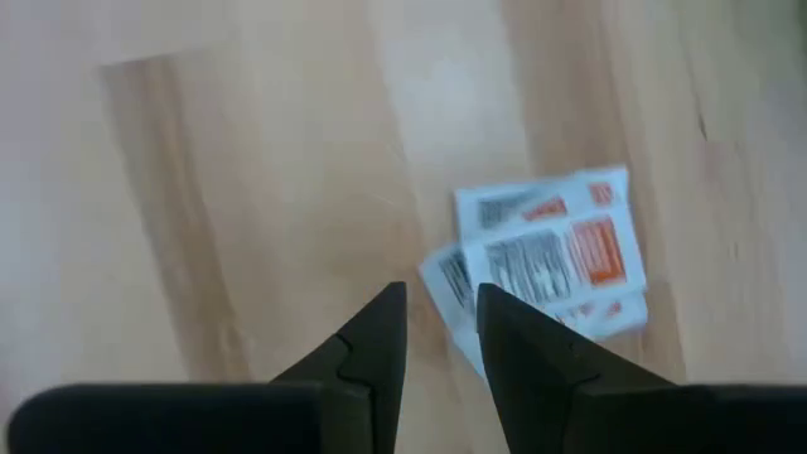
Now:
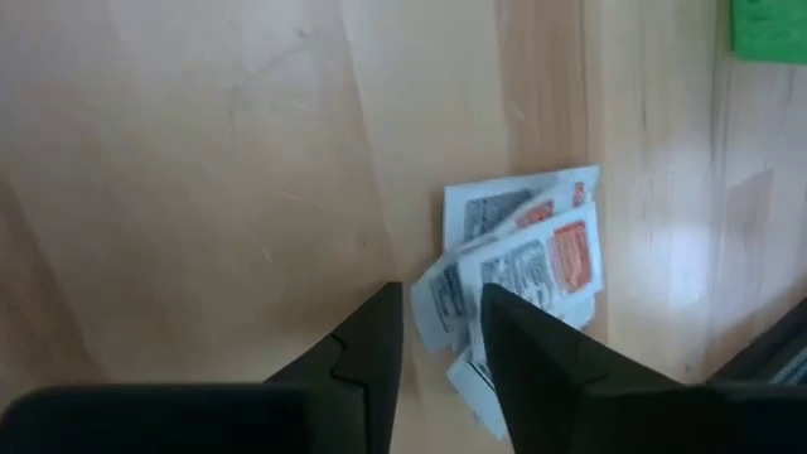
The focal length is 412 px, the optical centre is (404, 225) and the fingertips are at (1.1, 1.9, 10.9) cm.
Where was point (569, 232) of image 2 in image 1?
[591, 228]
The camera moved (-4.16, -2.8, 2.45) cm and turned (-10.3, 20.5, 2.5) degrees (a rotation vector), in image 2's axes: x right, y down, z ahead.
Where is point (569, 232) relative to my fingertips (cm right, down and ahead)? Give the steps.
Match in image 1: (591, 228)
Lens distortion: small
Without the rotation = (591, 228) rotated by (10.3, -20.5, -2.5) degrees = (432, 151)
Shift in x = 432 - 569 = -137 px
Pixels from centre = 432 - 404 = 28 px
Depth = (focal length * move right - pixels from centre * move ahead) / shift = (412 * (-4.16) - 28 * 2.45) / (-137) = (-1713.92 - 68.6) / (-137) = -1782.52 / (-137) = 13.0 cm
Right of the camera = (x - centre x) * depth / focal length = (569 - 404) * 13.0 / 412 = 5.2 cm
Down from the camera = (y - centre y) * depth / focal length = (232 - 225) * 13.0 / 412 = 0.2 cm
Offset = (right, down, depth) - fingertips = (5.2, 0.2, 13.0) - (1.1, 1.9, 10.9) = (4.1, -1.7, 2.1) cm
Between the fingers? no
